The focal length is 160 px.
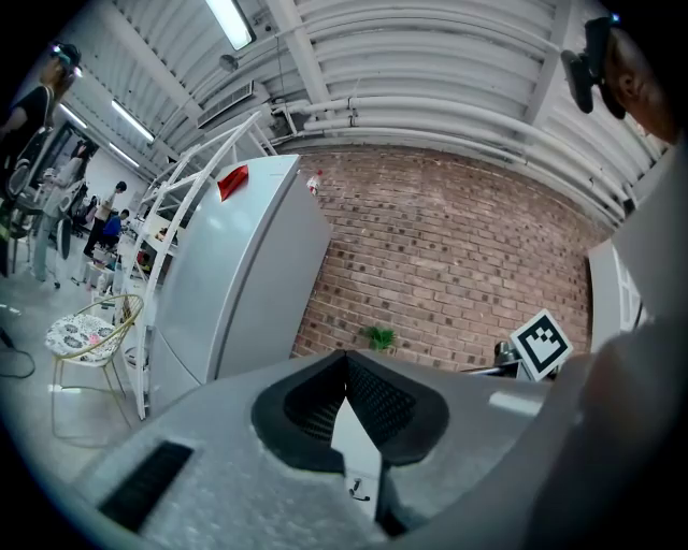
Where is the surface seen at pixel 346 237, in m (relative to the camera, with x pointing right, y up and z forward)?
(0.019, 0.222, 1.051)

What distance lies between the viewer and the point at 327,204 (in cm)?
117.5

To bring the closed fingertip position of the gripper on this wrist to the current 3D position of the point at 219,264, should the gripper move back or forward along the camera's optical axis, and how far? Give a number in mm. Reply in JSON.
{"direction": "forward", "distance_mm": 325}

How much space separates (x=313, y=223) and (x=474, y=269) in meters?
0.945

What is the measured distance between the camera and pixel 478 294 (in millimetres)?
760

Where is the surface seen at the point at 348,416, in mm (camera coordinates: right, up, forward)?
(16, -450, 402)

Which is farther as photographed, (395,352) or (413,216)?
(413,216)

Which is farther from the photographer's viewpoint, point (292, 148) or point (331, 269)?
point (292, 148)

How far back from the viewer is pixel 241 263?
0.423 metres

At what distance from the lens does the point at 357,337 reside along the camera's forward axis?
86.1 centimetres

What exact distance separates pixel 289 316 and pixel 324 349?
0.305m

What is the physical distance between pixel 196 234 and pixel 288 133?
1599 mm

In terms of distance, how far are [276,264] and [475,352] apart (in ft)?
3.543

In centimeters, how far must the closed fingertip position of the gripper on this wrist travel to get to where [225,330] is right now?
49.0

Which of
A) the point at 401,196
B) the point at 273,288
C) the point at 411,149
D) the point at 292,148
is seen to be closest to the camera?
the point at 273,288

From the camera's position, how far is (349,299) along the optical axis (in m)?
0.934

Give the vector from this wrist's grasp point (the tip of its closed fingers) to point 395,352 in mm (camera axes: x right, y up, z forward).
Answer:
(266, -383, 680)

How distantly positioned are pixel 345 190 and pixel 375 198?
0.251 m

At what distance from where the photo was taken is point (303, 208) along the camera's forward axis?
2.137 ft

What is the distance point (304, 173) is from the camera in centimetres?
135.8

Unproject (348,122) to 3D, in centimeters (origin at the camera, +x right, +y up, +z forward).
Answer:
(4.3, 126.3, 108.5)

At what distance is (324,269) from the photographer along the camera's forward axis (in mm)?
1025

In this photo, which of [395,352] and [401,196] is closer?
[395,352]

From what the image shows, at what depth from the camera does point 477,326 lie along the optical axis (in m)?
0.717

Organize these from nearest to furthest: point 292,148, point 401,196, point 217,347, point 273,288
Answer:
point 217,347
point 273,288
point 401,196
point 292,148

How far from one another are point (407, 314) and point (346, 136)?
1.753 metres

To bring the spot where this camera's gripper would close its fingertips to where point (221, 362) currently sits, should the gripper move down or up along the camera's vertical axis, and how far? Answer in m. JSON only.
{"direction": "down", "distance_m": 0.242}
